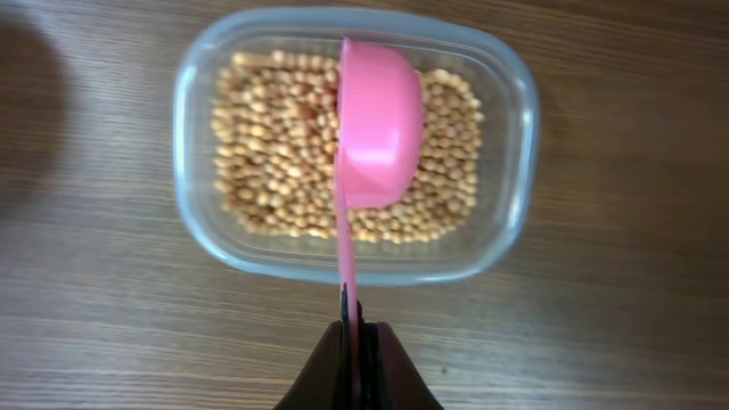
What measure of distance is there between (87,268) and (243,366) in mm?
119

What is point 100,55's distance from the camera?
21.5 centimetres

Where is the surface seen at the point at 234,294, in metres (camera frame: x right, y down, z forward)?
(-0.083, 0.059, 0.243)

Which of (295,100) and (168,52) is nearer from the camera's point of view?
(295,100)

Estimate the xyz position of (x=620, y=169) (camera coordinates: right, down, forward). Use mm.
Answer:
(175, -24, 247)

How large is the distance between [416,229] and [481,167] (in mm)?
48

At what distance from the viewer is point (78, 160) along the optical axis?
0.733 ft

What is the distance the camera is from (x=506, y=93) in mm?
171

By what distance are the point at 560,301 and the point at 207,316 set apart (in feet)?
0.798

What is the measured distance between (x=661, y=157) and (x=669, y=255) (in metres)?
0.071

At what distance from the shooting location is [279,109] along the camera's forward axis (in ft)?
0.613

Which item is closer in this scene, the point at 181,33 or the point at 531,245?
the point at 181,33

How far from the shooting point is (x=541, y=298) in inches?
10.14

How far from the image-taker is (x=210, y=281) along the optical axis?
24.0cm

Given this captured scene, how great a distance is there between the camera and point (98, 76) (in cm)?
21.7

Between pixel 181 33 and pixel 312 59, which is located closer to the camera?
pixel 312 59

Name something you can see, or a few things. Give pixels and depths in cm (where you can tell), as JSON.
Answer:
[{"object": "pink scoop", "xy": [378, 120]}, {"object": "clear plastic tub", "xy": [508, 216]}, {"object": "beans", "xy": [262, 171], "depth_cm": 19.1}]

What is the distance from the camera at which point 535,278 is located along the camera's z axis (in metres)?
0.255
